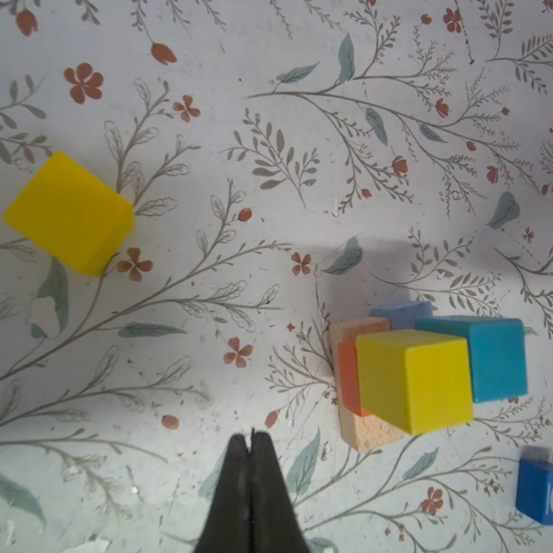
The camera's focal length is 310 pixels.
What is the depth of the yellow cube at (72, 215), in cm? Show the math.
Real span: about 2.9 cm
Edge pixels: (47, 250), (98, 180)
Span in the image = sqrt((98 - 47)^2 + (250 - 180)^2) = 87 px
Depth = focal length * real span / span in the image = 310 * 2.9 / 87 = 10.3 cm
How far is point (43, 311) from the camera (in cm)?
13.1
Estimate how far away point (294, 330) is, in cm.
16.4
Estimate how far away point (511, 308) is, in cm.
21.2
